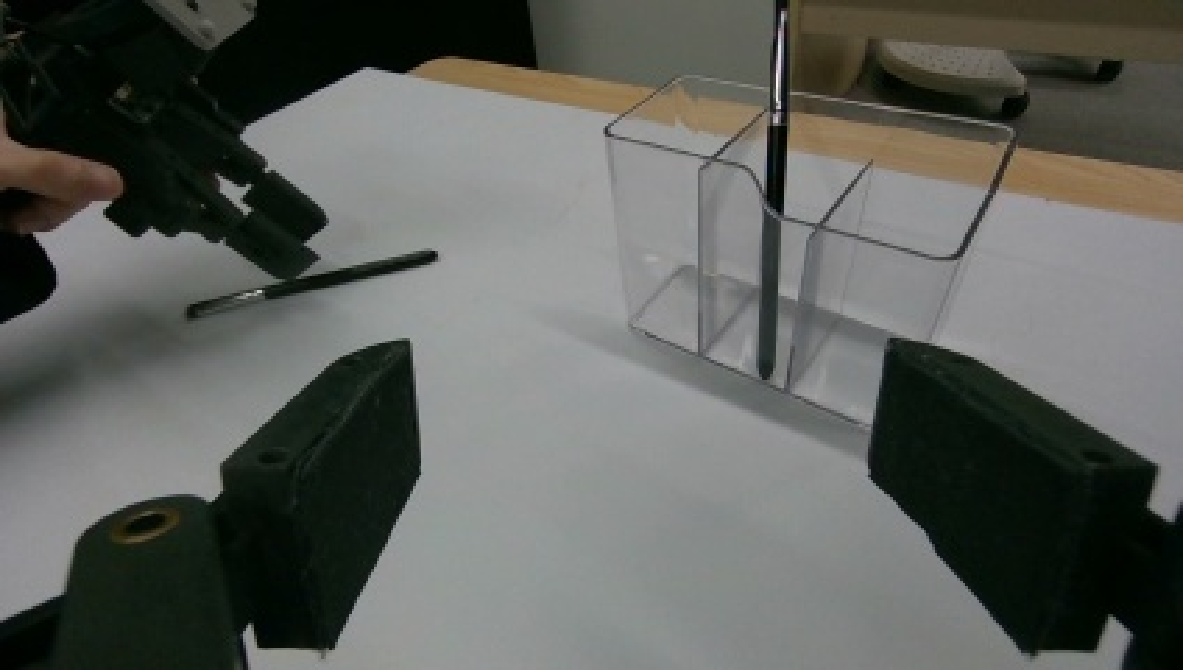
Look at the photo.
Would you mind estimating how wide the organiser at (894, 174) is?
[a] 5.8 cm [b] 1.2 cm [c] 2.7 cm [d] 12.5 cm
Answer: d
Between the pen at (417, 258) and the organiser at (894, 174), which is further from where the shot was taken?
[a] the pen [b] the organiser
Answer: a
